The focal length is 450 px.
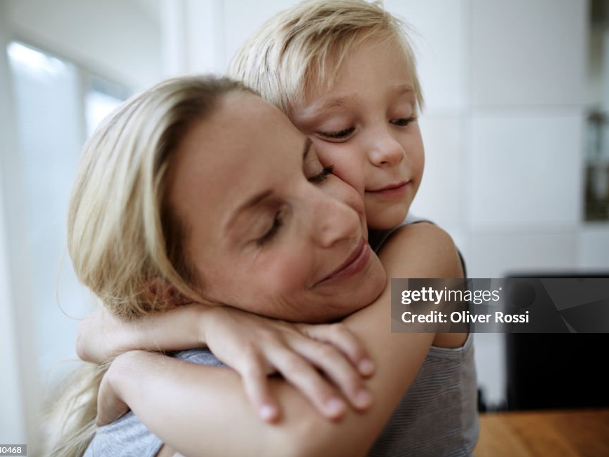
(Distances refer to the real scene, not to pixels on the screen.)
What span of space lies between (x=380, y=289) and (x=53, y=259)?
6.37 ft

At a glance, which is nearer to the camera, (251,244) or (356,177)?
(251,244)

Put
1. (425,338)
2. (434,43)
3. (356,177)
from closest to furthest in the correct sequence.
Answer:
(425,338), (356,177), (434,43)

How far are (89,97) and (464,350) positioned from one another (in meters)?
2.23

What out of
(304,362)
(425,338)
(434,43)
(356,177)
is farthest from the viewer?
(434,43)

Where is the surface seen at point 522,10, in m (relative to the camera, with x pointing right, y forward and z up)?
(0.71, 1.43, 0.71)

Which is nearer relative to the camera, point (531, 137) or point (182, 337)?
point (182, 337)

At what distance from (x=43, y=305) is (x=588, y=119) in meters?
2.10

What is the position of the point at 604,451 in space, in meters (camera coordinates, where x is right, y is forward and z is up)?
(0.40, 0.59, -0.30)

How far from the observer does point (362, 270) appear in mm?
370

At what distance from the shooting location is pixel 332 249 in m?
0.35

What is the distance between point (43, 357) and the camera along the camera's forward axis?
1.64 m

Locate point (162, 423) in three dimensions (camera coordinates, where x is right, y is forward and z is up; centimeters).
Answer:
(-10, 32, -14)

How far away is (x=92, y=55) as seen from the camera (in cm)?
220

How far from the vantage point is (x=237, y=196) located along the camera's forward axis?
32cm

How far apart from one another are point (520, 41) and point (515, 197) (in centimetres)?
51

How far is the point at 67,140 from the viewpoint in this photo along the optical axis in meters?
2.04

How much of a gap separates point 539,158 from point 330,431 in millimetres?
1486

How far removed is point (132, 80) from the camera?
2611mm

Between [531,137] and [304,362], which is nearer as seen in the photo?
[304,362]

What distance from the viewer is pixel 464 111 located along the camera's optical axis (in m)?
1.46

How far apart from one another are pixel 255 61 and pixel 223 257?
0.23m

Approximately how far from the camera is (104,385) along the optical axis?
404 millimetres
